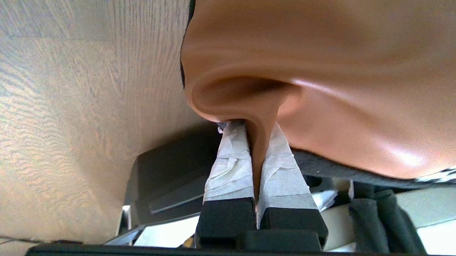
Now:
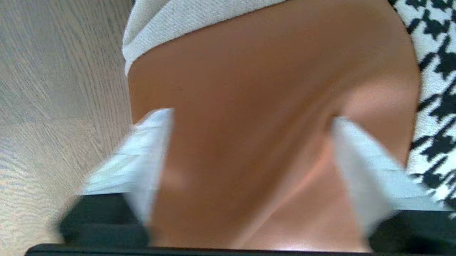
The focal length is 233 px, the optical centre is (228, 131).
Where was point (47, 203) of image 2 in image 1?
[52, 127]
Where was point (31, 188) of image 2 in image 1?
[37, 110]
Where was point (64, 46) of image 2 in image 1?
out of view
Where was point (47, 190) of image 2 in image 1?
[55, 114]
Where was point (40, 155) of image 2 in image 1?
[53, 77]
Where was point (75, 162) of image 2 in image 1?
[88, 89]
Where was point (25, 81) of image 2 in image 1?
out of view
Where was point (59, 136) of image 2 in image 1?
[77, 59]
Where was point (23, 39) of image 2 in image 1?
out of view
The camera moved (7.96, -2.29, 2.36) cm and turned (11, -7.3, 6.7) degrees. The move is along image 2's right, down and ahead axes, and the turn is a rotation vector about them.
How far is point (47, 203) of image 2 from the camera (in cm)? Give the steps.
Same point in image 1: (52, 127)
Lens distortion: small
Without the rotation = (52, 127) rotated by (-11, 7.3, -6.7) degrees = (95, 188)
Disparity in x = 95 - 47 = 48 px
Pixels from centre = 95 - 228 = -133 px
Depth = (focal length * move right - pixels from centre * move ahead) / disparity = (233 * 7.96 - (-133) * 2.36) / 48 = (1854.68 - (-313.88)) / 48 = 2168.56 / 48 = 45.2 cm
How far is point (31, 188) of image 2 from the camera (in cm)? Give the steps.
Same point in image 1: (37, 110)
Lens distortion: small
Without the rotation = (37, 110) rotated by (-11, 7.3, -6.7) degrees = (82, 174)
Disparity in x = 82 - 31 = 51 px
Pixels from centre = 82 - 228 = -146 px
Depth = (focal length * move right - pixels from centre * move ahead) / disparity = (233 * 7.96 - (-146) * 2.36) / 51 = (1854.68 - (-344.56)) / 51 = 2199.24 / 51 = 43.1 cm
